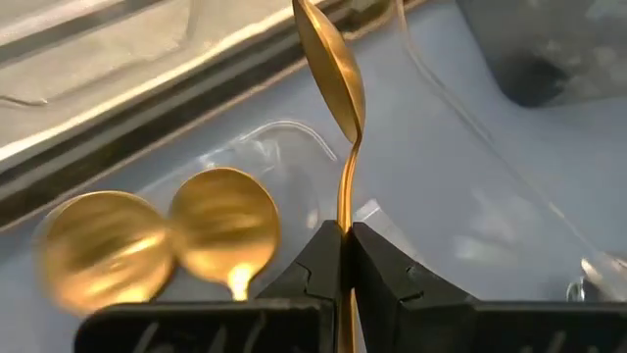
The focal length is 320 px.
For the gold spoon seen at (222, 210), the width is 50mm.
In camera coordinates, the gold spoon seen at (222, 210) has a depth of 142mm.
